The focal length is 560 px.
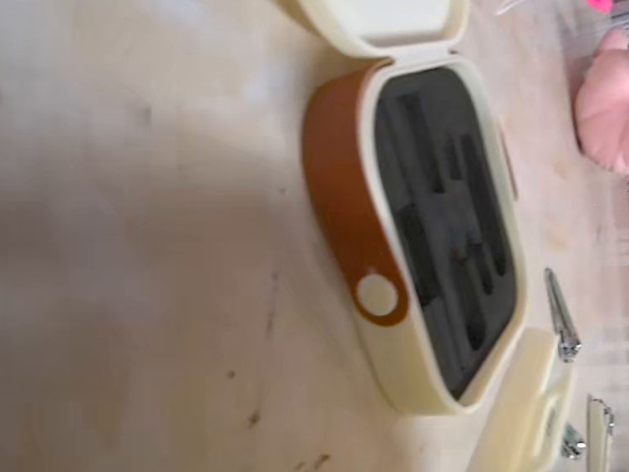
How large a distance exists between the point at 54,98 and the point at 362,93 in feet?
0.215

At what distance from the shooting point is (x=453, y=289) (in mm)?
188

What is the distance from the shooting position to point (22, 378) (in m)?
0.101

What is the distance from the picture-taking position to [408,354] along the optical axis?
15.7 cm

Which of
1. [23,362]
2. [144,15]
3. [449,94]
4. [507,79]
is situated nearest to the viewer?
[23,362]

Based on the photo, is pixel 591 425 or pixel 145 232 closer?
pixel 145 232

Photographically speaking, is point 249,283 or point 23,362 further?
point 249,283

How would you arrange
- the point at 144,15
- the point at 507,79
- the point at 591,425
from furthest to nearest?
1. the point at 591,425
2. the point at 507,79
3. the point at 144,15

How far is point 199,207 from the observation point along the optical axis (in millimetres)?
131

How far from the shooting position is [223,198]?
136mm

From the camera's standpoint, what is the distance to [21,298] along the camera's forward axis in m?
0.103

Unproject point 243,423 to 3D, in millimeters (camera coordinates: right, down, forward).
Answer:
(-14, 38, 128)

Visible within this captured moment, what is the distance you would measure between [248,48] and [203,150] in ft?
0.098

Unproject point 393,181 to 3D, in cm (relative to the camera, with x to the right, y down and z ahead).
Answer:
(2.3, -1.5, 16.8)

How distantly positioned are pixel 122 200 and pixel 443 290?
100mm

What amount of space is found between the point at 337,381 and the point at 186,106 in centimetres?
7.0

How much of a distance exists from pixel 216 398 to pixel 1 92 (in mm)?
59

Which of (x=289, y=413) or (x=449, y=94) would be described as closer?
(x=289, y=413)

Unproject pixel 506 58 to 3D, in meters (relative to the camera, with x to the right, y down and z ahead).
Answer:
(0.106, -0.093, 0.309)

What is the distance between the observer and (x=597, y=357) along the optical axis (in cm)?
39.8

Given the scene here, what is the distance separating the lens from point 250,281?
0.137m

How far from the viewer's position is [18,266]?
0.104 metres

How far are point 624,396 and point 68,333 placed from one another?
0.502 metres
